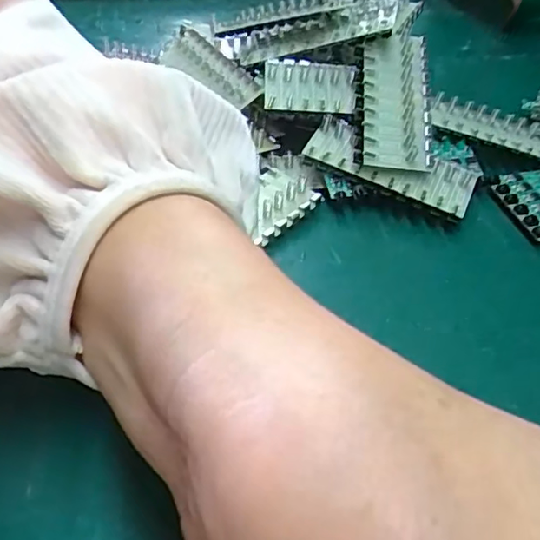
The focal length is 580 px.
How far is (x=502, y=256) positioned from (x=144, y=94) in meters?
0.171

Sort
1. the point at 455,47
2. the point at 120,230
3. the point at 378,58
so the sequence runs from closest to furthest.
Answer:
the point at 120,230
the point at 378,58
the point at 455,47

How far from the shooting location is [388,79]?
28.4 centimetres

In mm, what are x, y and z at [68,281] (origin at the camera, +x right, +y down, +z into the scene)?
(-50, 3, 144)

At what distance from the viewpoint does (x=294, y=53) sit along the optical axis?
0.987ft

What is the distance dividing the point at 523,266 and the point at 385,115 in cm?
9.4

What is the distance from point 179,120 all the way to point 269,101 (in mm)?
133

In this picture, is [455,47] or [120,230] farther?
[455,47]

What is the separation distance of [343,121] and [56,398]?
0.184m

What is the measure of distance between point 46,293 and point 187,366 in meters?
0.063

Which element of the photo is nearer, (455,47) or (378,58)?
(378,58)

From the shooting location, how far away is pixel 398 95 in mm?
279

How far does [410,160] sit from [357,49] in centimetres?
7.2

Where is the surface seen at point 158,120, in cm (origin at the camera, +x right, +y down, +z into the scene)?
(-3.2, -4.3, 16.6)

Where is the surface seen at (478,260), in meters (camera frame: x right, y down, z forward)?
(0.094, -0.004, 0.258)

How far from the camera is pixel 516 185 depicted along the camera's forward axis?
28.4 centimetres

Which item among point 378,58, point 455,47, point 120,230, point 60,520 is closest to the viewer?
point 120,230

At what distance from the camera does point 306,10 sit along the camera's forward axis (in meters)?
0.297

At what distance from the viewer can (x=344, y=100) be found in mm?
289

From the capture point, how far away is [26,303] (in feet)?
0.500

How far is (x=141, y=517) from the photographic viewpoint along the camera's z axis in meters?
0.167

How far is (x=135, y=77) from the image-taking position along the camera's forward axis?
0.177m

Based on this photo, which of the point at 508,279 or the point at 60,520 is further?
the point at 508,279
